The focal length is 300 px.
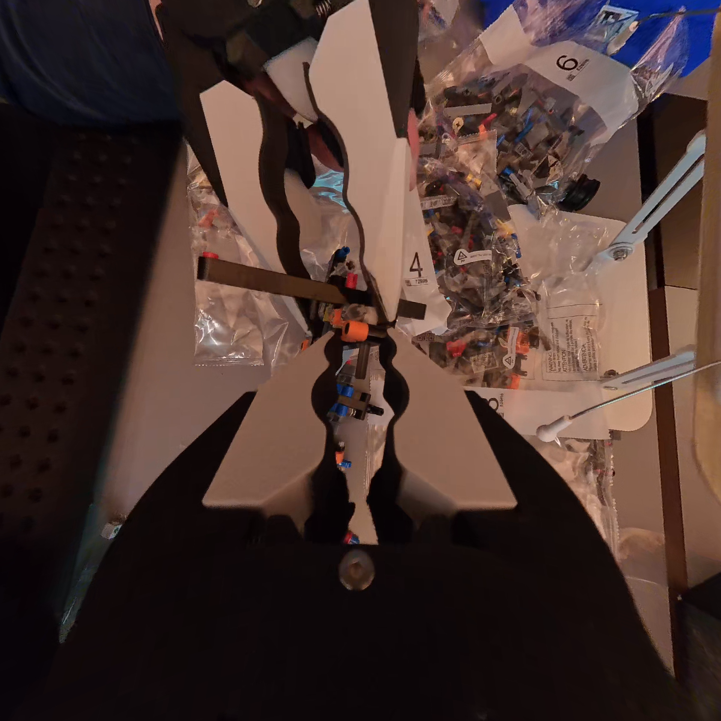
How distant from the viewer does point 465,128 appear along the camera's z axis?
0.324 meters

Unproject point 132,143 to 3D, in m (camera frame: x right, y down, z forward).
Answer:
(-0.209, -0.199, 0.277)

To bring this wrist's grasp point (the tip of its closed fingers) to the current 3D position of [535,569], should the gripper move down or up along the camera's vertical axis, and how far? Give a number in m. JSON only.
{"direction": "down", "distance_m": 0.052}

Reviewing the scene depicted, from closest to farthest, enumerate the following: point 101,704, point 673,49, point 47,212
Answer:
point 101,704 → point 47,212 → point 673,49

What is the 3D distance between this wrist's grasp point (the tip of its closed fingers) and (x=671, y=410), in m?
0.357

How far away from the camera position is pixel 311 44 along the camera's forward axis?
0.381 ft

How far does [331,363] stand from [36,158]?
19.38 inches

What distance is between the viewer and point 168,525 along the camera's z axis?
5.9 cm

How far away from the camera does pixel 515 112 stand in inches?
12.50

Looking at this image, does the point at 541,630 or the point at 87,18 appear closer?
the point at 541,630

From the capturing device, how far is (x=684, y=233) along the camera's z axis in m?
0.343

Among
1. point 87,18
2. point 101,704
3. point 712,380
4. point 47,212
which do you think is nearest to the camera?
point 101,704

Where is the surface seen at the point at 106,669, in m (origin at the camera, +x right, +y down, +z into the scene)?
(-0.033, 0.040, 0.039)

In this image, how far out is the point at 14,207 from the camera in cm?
32.3

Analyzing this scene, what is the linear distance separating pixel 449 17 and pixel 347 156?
409 millimetres

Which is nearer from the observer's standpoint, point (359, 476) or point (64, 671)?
point (64, 671)

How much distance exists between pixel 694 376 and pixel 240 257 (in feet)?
1.050

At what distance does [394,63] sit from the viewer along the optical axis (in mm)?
97

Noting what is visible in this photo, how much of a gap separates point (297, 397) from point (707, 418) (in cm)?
18.3

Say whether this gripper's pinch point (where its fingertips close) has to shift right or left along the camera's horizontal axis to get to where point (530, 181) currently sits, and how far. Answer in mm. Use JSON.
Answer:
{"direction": "right", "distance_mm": 173}

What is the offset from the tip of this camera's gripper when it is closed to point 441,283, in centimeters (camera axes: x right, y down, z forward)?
(7.1, -5.3, 11.3)

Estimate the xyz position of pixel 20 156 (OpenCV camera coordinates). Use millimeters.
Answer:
(-387, -231, 344)

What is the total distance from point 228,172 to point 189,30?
0.148 ft

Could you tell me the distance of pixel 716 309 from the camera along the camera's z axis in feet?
0.446

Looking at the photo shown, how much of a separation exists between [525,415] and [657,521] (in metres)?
0.166

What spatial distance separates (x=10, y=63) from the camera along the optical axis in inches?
9.17

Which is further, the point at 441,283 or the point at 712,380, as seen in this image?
the point at 441,283
